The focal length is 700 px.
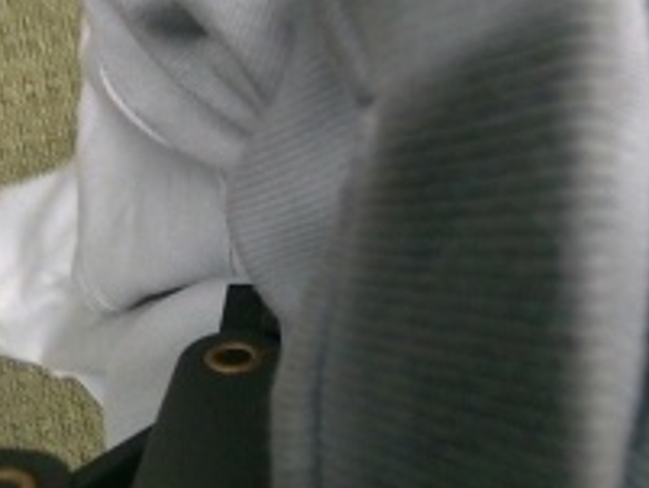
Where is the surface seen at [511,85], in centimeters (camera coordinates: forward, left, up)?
(5.5, -1.5, 1.3)

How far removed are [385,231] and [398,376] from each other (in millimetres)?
13

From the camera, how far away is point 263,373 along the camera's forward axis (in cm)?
8.9

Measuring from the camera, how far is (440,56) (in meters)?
0.058

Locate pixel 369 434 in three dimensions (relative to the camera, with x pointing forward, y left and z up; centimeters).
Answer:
(6.4, -0.4, -1.7)

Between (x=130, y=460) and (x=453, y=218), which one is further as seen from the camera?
(x=130, y=460)

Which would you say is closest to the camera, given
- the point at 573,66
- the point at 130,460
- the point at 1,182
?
the point at 573,66

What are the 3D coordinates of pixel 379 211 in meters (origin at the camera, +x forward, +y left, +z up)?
(0.062, -0.005, 0.003)

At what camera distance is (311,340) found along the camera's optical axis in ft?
0.220

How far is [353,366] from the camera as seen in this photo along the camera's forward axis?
6.4 centimetres

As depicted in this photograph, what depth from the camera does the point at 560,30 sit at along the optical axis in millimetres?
54

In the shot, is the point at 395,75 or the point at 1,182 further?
the point at 1,182

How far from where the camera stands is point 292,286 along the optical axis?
0.087 metres

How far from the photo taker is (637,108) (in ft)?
0.178

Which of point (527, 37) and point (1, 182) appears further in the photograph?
point (1, 182)

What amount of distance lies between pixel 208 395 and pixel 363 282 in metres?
0.031

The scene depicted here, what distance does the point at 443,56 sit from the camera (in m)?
0.058

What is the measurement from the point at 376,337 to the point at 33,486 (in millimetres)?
37

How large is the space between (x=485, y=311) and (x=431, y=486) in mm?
16

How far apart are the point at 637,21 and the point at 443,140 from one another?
0.018 m

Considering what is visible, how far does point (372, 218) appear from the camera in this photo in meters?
0.062

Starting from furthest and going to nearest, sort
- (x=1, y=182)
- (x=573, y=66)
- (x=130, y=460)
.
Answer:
(x=1, y=182) → (x=130, y=460) → (x=573, y=66)
